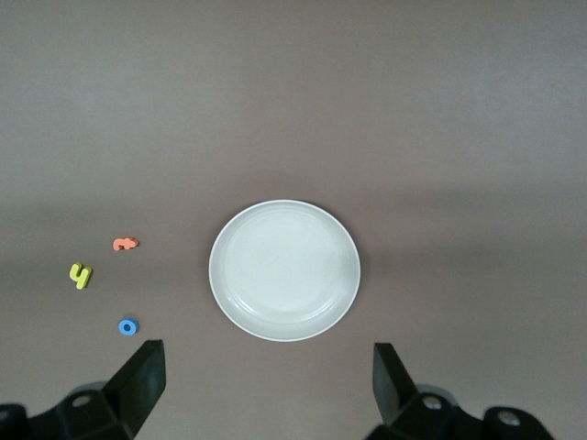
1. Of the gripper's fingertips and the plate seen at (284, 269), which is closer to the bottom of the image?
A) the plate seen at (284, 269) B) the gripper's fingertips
B
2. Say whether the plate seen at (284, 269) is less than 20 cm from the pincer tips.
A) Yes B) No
B
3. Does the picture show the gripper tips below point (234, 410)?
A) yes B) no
B
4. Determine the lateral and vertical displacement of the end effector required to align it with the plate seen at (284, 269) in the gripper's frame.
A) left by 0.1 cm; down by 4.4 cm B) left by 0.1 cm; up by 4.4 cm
A
